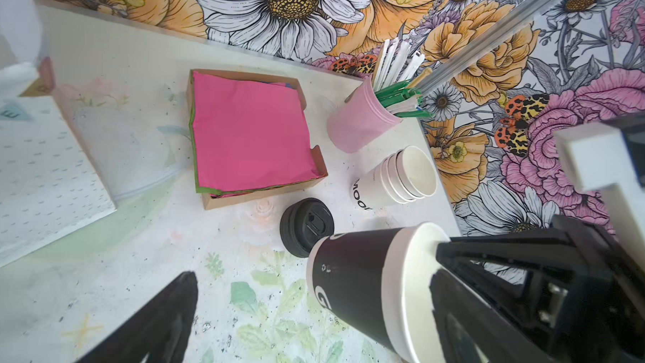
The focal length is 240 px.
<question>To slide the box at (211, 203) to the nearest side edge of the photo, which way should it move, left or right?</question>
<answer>left</answer>
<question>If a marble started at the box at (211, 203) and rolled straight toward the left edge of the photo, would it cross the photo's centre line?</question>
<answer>no</answer>
